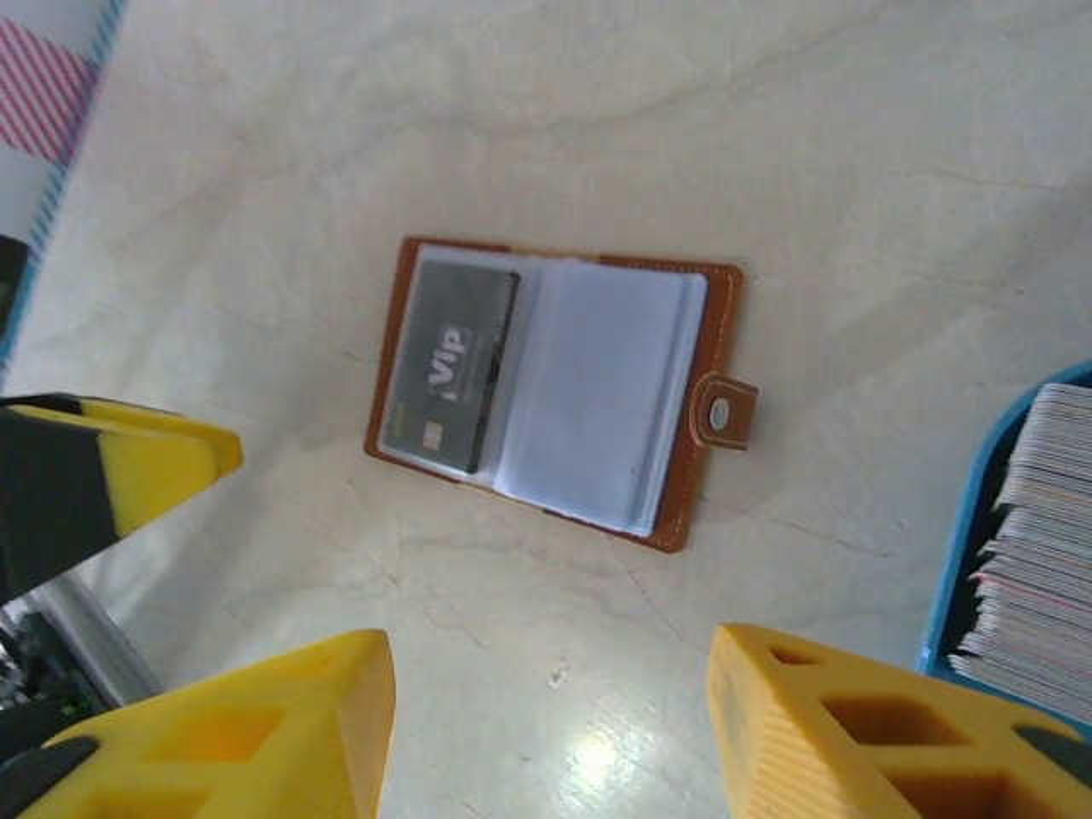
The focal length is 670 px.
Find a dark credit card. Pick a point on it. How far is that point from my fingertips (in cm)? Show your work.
Where the fingertips would meet: at (549, 664), depth ≈ 9.3 cm
Dark credit card: at (461, 311), depth ≈ 28.7 cm
Ahead = object depth - fingertip depth = 28.7 - 9.3 = 19.4 cm
Right of the fingertips ≈ -3.4 cm
Down from the fingertips ≈ -7.8 cm
Total distance = √(ahead² + right² + down²) = √(19.4² + (-3.4)² + (-7.8)²) = 21.2 cm
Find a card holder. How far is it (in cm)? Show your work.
Position in the image: (592, 425)
Edge pixels: (544, 510), (590, 256)
Apparent size = √((590 - 544)² + (510 - 256)²) = 258 px
Actual size ≈ 10.1 cm
Depth = focal length × actual size / apparent size = 670 × 10.1 / 258 = 26.2 cm
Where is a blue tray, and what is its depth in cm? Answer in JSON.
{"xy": [976, 524], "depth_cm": 16.1}
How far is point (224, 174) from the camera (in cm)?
40.2
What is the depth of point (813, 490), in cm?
22.0
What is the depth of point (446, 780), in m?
0.283
